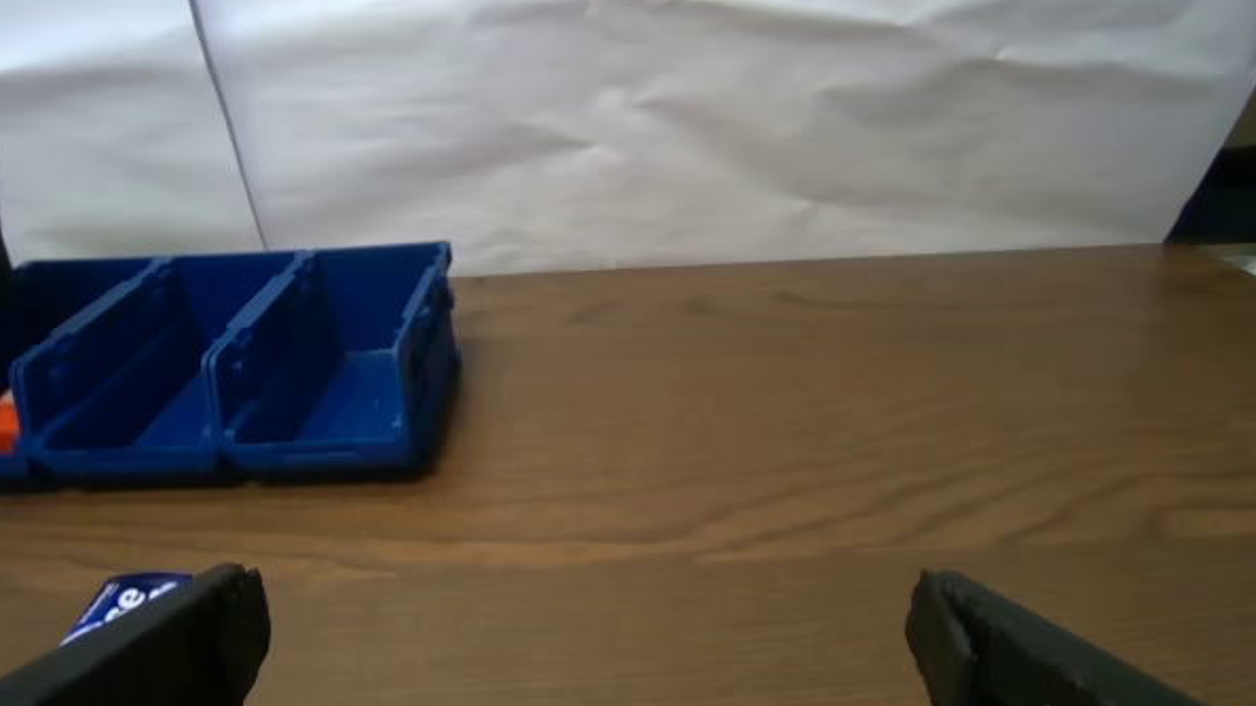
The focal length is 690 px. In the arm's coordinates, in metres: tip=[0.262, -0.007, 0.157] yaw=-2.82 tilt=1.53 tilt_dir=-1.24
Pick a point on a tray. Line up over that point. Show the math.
Tray: at (239, 364)
Where the gripper would land: below the picture
Gap right in the picture ≈ -0.198 m
Gap up in the picture ≈ 0.236 m
Picture right, in the arm's axes = (cos(yaw), sin(yaw)) = (cos(-2.82), sin(-2.82)) = (-0.949, -0.316)
Picture up, in the arm's axes = (-sin(yaw), cos(yaw)) = (0.316, -0.949)
Move = gap right × picture right + gap up × picture up = -0.198 × (-0.949, -0.316) + 0.236 × (0.316, -0.949) = (0.262, -0.161) m
New position = tip + move = (0.262, -0.007) + (0.262, -0.161) = (0.524, -0.168) m
Distance to move = √(0.262² + (-0.161)²) = 0.308 m
Lined up before the move (within 0.02 m)? 0.308 ≥ 0.02, so no
